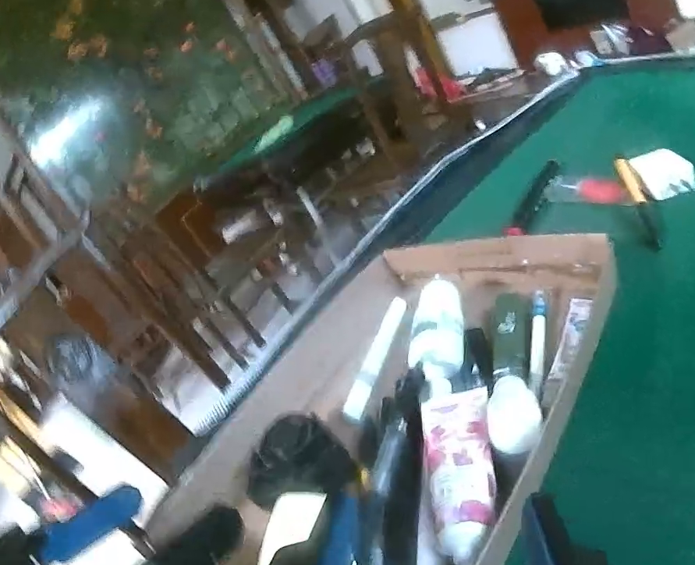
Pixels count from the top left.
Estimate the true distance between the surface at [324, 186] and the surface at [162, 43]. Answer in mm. 1756 millimetres
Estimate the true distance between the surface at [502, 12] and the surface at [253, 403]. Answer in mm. 2857 millimetres
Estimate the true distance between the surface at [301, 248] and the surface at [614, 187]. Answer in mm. 1828 millimetres
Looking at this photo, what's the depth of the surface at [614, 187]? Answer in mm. 378 millimetres
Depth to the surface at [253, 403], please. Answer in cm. 33.7 centimetres
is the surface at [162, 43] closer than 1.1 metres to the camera No
